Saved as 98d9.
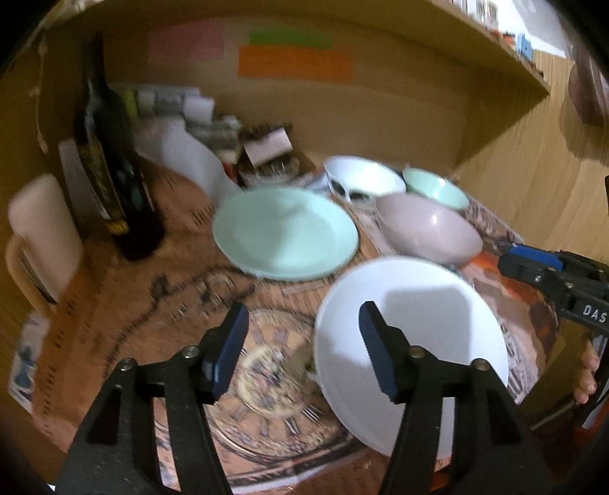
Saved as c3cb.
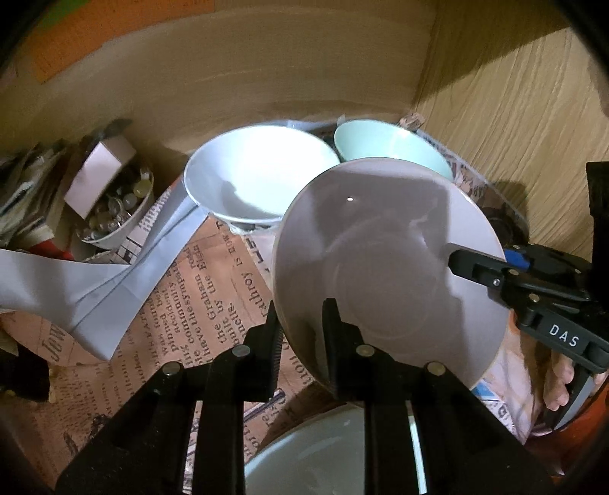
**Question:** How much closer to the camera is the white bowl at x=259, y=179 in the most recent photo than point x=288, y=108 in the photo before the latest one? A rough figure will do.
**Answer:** 125 mm.

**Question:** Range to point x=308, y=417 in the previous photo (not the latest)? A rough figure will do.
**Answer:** Roughly 134 mm.

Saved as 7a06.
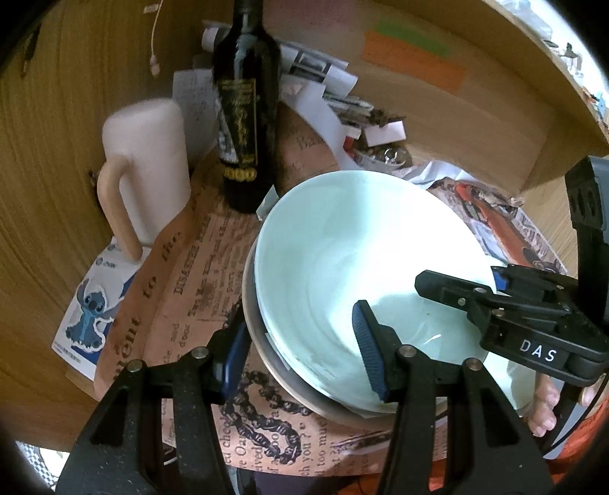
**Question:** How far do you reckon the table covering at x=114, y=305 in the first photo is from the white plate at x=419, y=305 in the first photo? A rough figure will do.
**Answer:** Roughly 326 mm.

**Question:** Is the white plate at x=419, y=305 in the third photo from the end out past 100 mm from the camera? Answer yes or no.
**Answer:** Yes.

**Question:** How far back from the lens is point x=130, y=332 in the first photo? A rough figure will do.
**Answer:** Roughly 163 mm.

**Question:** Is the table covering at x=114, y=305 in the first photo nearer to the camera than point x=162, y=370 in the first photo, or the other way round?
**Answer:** Point x=162, y=370 in the first photo.

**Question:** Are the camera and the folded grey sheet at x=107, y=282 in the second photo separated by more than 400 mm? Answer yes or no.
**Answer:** No.

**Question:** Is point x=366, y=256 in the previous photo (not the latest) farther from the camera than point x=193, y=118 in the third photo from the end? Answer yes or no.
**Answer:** No.

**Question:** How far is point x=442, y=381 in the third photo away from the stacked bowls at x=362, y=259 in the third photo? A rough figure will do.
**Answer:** Roughly 110 mm.

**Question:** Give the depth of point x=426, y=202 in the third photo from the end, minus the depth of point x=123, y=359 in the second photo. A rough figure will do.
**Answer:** 193 mm.

